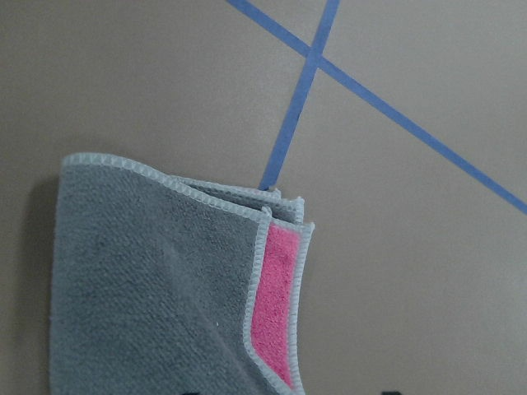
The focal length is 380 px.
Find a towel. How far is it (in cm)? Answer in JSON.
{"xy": [173, 322], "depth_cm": 17.7}
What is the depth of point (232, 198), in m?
0.217
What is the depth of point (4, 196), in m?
0.176
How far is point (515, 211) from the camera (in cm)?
35.9
